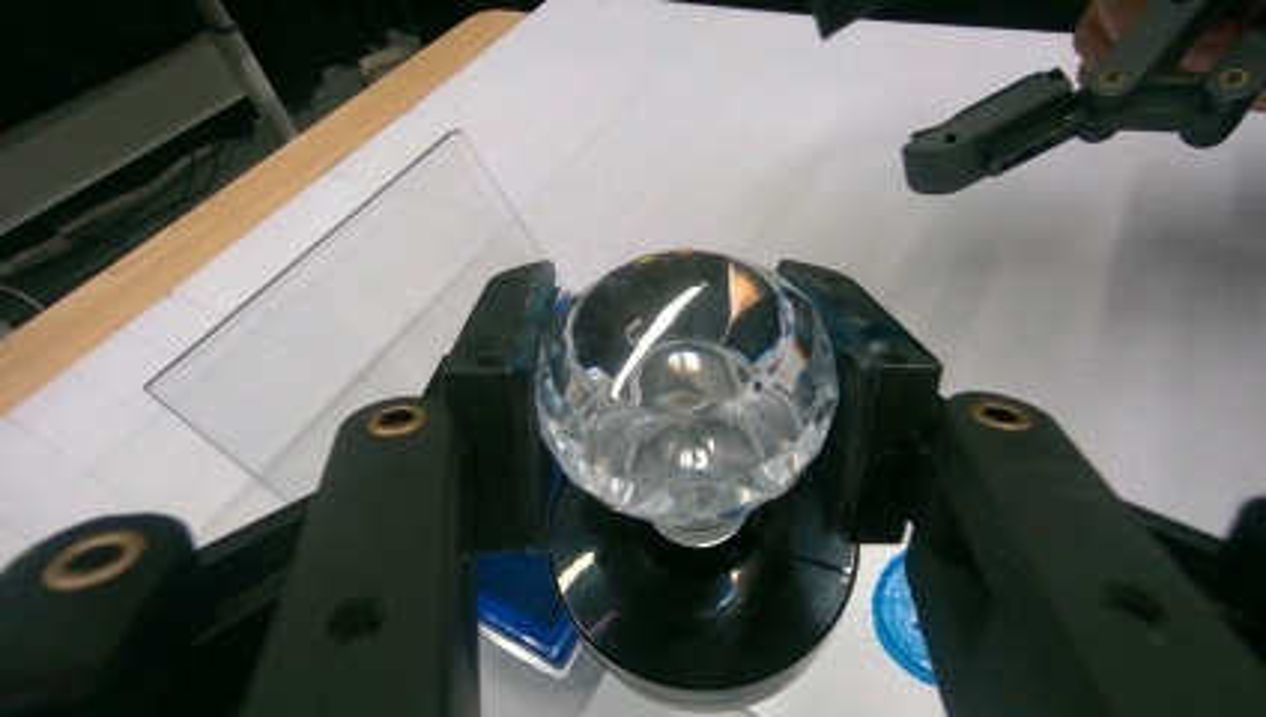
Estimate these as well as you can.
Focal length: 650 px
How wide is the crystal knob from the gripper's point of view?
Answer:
1.6 inches
